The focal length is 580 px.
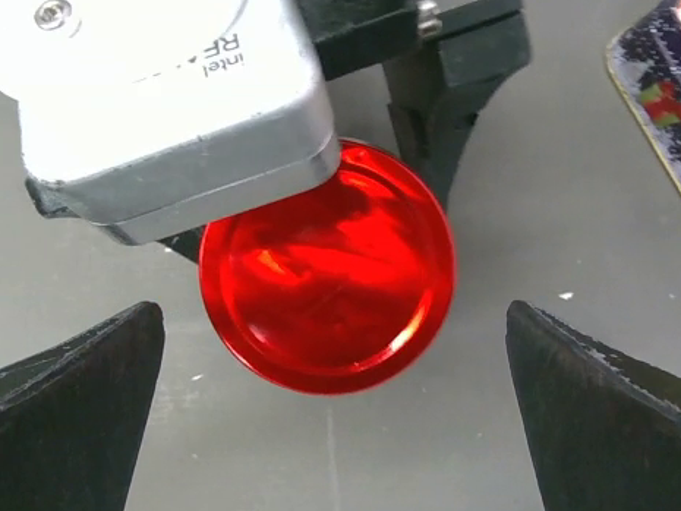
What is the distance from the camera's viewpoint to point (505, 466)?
276 millimetres

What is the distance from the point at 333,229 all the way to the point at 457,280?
5.44 inches

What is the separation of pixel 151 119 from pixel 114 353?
6.4 cm

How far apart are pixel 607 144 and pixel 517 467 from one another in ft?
0.53

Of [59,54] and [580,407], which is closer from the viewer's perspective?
[59,54]

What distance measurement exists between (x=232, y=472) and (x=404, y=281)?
6.89 inches

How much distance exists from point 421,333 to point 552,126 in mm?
168

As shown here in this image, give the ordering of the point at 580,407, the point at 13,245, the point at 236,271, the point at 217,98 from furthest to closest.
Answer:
the point at 13,245, the point at 236,271, the point at 580,407, the point at 217,98

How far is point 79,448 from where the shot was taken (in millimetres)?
105

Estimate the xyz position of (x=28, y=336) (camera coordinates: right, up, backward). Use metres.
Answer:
(-0.147, -0.038, -0.271)

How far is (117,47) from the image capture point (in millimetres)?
73

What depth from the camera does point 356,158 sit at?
0.14m

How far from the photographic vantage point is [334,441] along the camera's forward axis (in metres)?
0.28

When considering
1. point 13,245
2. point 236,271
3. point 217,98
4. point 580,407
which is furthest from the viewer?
point 13,245

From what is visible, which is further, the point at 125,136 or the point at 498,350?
the point at 498,350

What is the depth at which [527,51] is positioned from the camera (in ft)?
0.43

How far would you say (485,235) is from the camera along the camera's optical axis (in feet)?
0.89

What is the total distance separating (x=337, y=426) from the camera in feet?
0.90

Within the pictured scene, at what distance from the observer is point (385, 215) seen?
0.15m

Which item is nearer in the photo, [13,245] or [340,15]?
[340,15]

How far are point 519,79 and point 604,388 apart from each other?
20.6 cm

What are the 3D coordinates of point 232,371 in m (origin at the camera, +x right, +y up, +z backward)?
(-0.051, -0.054, -0.272)

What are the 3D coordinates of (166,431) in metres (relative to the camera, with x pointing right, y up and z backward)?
(-0.082, -0.083, -0.274)
